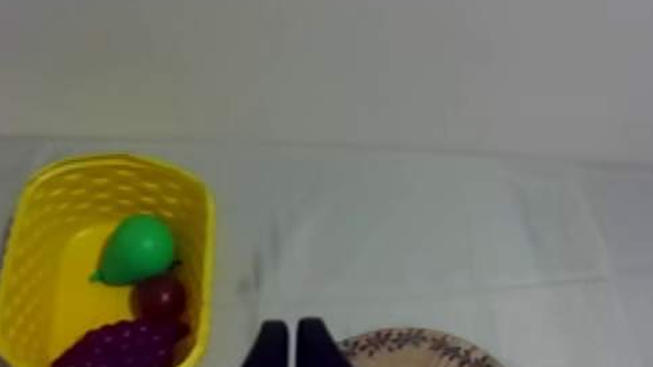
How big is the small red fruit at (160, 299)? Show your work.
Actual size ~ 4.4 cm
Opposite edges: (160, 276), (160, 320)
Size in the image = 320 - 276 = 44 px
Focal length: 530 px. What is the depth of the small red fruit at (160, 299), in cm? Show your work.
Distance from the camera = focal length * actual size / size in the image = 530 * 4.4 / 44 = 53.0 cm
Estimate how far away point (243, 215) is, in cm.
63.4
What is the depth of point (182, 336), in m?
0.479
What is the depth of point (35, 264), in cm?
48.5
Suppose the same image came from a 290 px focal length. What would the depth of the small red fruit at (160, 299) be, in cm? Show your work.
Distance from the camera = focal length * actual size / size in the image = 290 * 4.4 / 44 = 29.0 cm
